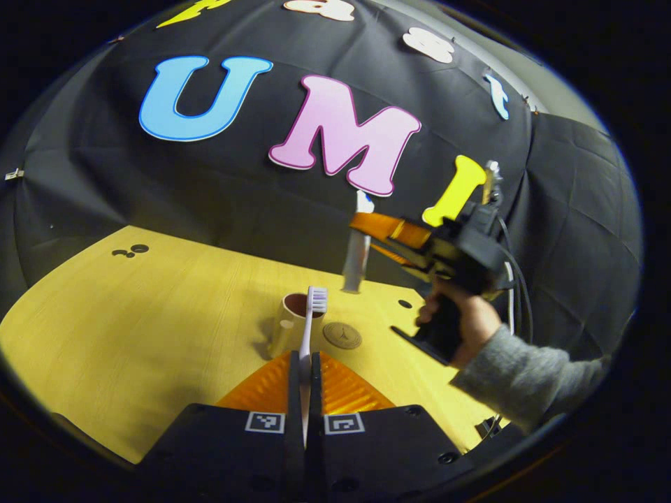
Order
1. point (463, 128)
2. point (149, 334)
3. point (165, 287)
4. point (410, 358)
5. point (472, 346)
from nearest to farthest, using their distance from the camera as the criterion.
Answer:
point (472, 346) < point (149, 334) < point (165, 287) < point (410, 358) < point (463, 128)

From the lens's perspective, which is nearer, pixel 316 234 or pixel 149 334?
pixel 149 334

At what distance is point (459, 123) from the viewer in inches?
20.45

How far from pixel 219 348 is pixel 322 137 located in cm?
55.5

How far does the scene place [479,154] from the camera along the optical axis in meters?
0.585

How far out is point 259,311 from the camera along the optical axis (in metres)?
0.432

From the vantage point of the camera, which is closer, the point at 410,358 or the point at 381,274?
the point at 410,358

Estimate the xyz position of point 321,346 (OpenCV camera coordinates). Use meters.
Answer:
(-0.022, 0.209, 0.399)

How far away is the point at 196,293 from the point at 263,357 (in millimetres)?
215

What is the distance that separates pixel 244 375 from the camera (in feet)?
0.882

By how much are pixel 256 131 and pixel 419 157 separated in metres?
0.442

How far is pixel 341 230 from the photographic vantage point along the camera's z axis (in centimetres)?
64.5

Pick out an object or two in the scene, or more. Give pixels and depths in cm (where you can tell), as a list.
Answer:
- toothpaste tube (356, 251)
- white toothbrush (309, 328)
- grey sleeve (525, 381)
- wooden bench (155, 328): 26.3 cm
- round brown coaster (342, 335): 45.2 cm

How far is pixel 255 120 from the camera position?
422 mm

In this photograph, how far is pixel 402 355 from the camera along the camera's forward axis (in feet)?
1.463

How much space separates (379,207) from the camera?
62.2cm

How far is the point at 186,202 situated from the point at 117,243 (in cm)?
25.1

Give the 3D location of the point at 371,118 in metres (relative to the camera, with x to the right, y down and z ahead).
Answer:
(0.105, -0.390, 0.483)
